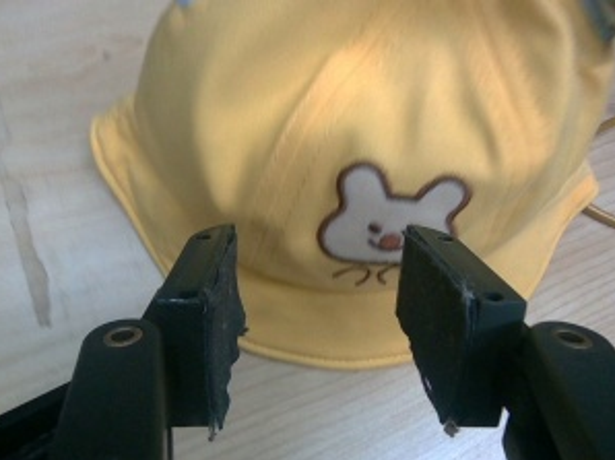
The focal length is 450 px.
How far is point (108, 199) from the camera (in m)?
0.22
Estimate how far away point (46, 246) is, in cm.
20.6
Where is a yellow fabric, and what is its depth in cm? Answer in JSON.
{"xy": [329, 110], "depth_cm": 13.1}
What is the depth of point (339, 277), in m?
0.16
